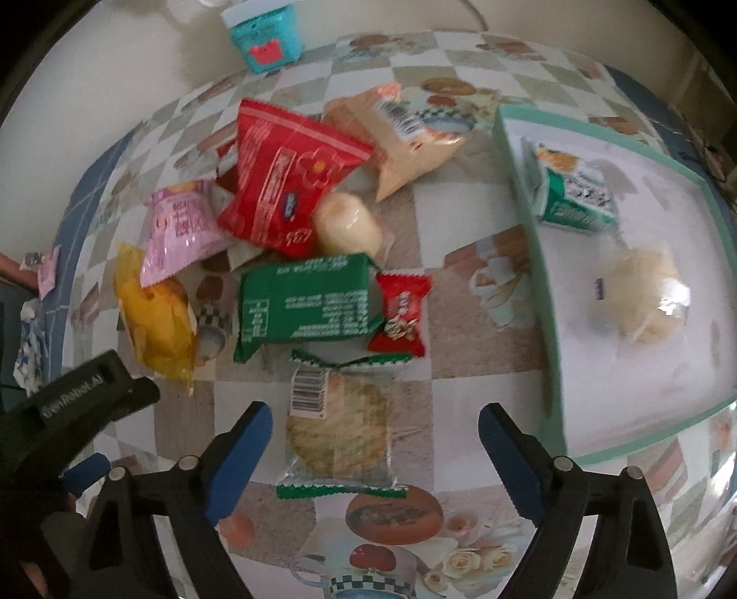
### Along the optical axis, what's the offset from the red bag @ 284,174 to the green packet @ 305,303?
2.1 cm.

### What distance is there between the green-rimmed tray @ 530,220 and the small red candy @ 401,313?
8.6 cm.

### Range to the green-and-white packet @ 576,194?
11.8 cm.

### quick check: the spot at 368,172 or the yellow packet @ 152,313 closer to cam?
The yellow packet @ 152,313.

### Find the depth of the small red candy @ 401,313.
13.5 cm.

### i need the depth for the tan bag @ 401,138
13.5 cm.

